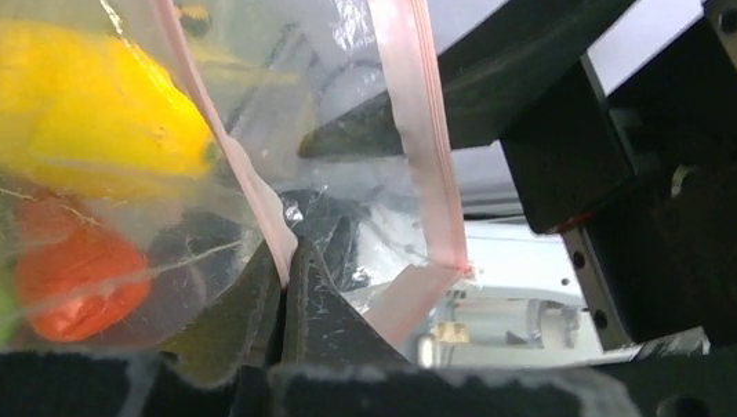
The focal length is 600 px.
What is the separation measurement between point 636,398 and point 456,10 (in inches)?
20.13

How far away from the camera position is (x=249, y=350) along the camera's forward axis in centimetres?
7.9

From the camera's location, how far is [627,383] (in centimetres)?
13.8

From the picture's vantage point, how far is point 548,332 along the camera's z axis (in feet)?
2.655

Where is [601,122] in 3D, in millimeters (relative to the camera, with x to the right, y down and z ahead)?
(68, -26, 180)

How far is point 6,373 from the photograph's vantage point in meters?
0.032

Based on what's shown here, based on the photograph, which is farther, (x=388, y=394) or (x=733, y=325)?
(x=733, y=325)

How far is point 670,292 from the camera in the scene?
177 mm

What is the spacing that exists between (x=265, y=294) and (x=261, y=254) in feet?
0.078

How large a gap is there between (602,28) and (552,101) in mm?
35

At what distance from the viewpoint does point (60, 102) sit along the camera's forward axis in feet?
0.623

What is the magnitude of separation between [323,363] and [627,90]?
0.487ft

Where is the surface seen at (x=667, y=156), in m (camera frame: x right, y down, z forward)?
(0.085, -0.015, 0.176)

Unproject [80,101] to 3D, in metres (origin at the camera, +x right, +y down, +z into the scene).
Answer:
(-0.096, -0.036, 0.190)

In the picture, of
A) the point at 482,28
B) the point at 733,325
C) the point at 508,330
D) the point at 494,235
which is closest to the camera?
the point at 733,325

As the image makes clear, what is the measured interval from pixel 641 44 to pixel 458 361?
1.714 ft

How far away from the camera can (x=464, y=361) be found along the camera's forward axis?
35.54 inches

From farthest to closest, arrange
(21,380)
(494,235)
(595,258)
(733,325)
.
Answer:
(494,235) > (595,258) > (733,325) > (21,380)

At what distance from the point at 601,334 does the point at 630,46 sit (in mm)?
462

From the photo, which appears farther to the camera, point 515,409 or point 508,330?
point 508,330

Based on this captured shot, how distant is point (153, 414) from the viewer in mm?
37

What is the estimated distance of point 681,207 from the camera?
0.156m

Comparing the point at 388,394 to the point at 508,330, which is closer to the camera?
the point at 388,394
